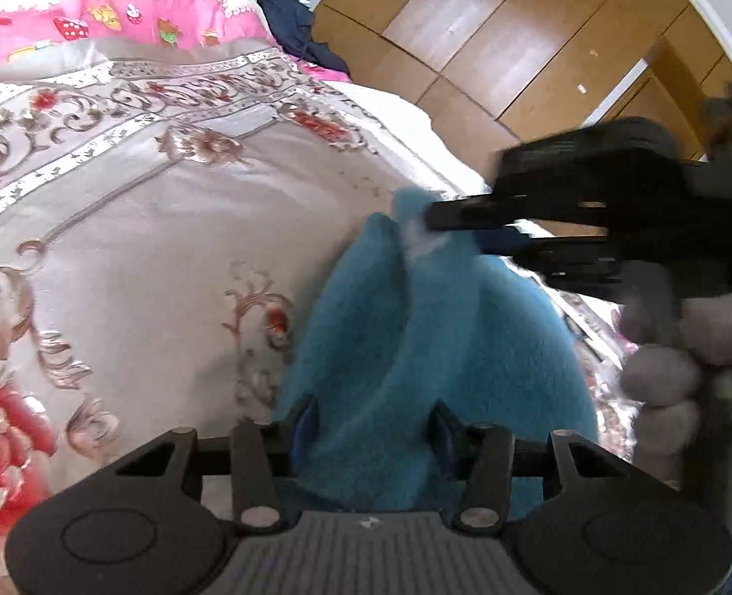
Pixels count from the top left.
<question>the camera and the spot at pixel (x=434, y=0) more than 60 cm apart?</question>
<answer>Yes</answer>
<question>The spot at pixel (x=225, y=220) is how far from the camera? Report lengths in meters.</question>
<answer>About 0.236 m.</answer>
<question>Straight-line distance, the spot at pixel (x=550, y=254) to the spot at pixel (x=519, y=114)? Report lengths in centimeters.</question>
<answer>Close to 208.7 cm.</answer>
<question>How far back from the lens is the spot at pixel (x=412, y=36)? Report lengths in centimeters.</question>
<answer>Roughly 168.5 cm from the viewpoint.</answer>
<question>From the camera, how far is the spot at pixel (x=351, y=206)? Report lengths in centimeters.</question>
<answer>I'd say 35.1 cm.</answer>
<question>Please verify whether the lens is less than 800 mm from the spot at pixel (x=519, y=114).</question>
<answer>No</answer>
